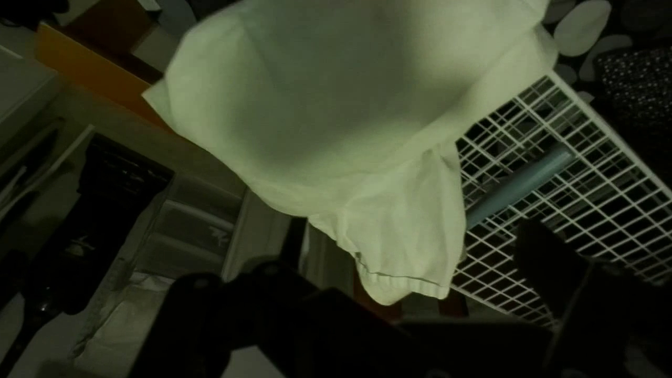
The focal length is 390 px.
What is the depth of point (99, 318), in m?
1.435
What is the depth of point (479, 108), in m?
0.301
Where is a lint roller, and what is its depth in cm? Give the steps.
Pixel: (519, 185)
Edge pixels: (466, 221), (567, 151)
Span in the image = sqrt((567 - 466)^2 + (221 - 151)^2) = 123 px
Physical span: about 10.5 cm
Depth = focal length * physical span / span in the image = 390 * 10.5 / 123 = 33.3 cm
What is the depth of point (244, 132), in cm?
32.8
